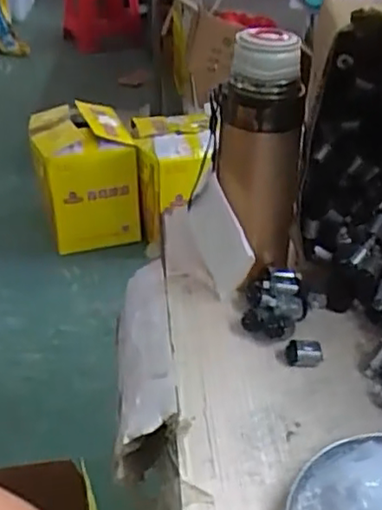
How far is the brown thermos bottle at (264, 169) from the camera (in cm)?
52.4
